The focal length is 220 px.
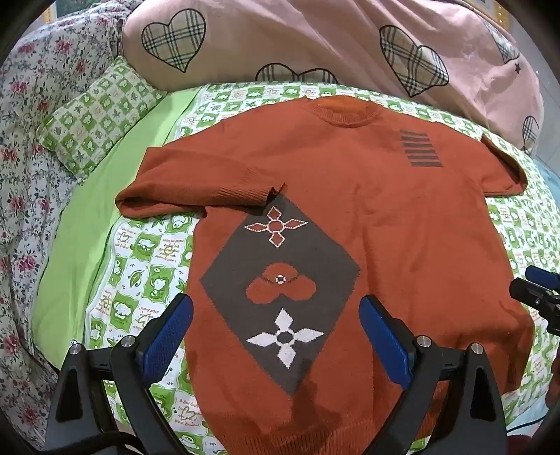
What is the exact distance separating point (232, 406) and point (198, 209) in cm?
25.7

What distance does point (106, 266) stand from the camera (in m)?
0.251

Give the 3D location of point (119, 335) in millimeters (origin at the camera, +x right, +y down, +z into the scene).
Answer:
(-197, 125, 200)

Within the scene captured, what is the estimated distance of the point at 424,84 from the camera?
36.4 cm

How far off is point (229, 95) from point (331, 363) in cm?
55.9

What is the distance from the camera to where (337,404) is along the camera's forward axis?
0.164 m

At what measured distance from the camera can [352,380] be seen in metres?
0.176

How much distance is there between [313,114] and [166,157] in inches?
11.32

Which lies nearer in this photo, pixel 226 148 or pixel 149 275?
pixel 149 275

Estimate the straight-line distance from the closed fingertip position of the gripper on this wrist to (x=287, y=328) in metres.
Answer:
0.102

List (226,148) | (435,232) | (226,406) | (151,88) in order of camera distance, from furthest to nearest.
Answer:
(151,88) > (226,148) > (435,232) > (226,406)

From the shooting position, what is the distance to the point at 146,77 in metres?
0.423

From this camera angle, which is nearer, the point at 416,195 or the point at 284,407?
the point at 284,407

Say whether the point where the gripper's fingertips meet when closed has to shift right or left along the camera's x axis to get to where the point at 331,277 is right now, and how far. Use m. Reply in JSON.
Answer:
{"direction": "right", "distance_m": 0.063}

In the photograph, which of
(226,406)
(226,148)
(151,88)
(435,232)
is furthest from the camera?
(151,88)

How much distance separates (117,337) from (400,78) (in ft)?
2.510

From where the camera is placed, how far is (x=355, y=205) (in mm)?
277

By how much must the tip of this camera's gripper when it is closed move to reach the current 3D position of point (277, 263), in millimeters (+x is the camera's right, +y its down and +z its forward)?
(2, -3, 119)

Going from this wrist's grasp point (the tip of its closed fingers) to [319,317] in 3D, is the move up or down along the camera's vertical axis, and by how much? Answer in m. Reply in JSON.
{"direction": "down", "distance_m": 0.051}

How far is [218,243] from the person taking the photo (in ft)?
0.867

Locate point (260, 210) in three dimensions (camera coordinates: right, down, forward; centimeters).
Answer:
(-2.0, -3.4, 28.5)

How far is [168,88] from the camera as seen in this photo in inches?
18.84

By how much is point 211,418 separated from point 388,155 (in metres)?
0.434

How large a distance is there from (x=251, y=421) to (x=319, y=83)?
0.649 metres

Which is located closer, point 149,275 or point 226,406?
point 226,406

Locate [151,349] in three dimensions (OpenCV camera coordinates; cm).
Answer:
(-5.0, 4.6, 6.8)

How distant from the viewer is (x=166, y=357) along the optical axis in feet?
0.255
